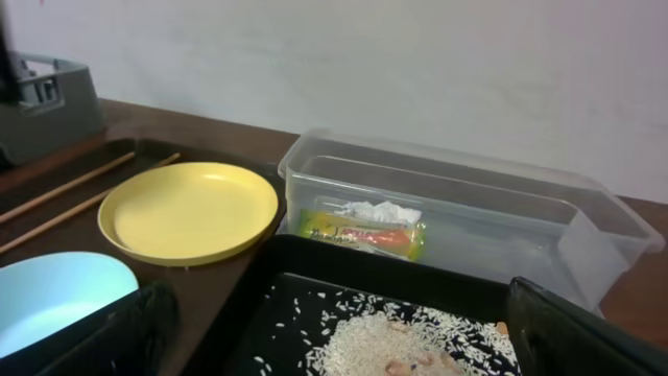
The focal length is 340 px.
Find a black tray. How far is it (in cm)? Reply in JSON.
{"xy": [300, 265], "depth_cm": 32.2}
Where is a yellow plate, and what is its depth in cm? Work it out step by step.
Location: (184, 215)
Opposite edges: (98, 214), (275, 214)
Size in pixels = 275 - 98 = 177 px
Actual size ~ 18.1 cm
Depth = focal length * actual size / size in pixels = 340 * 18.1 / 177 = 34.8 cm
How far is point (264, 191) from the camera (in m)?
0.420
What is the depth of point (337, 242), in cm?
34.4
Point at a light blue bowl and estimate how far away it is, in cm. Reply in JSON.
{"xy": [58, 286], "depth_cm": 25.9}
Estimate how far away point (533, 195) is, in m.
0.387
